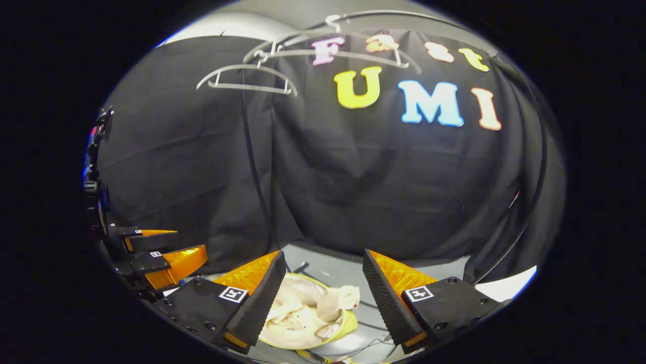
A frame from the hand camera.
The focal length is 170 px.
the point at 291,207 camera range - 124.2 cm
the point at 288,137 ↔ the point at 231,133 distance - 44.1 cm
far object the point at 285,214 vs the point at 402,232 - The point at 285,214
